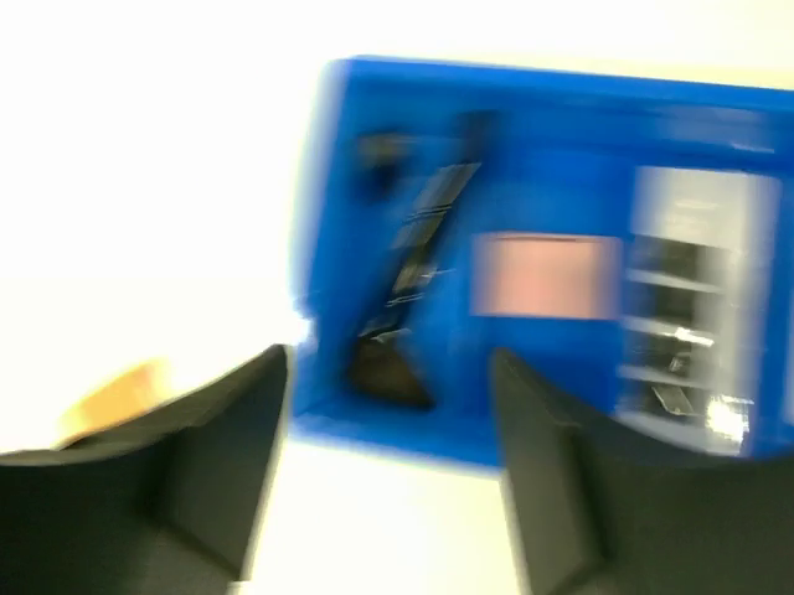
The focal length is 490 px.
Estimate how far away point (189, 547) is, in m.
0.082
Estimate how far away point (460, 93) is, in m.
0.263
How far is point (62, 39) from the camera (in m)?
0.360
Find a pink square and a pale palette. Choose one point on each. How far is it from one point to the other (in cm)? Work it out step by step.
Pink square: at (546, 277), depth ≈ 30.8 cm
Pale palette: at (689, 311), depth ≈ 29.3 cm
Difference across the image ≈ 8.6 cm
Depth difference = 30.8 − 29.3 = 1.5 cm
Total distance = √(difference across the image² + depth difference²) = √(8.6² + 1.5²) = 8.7 cm
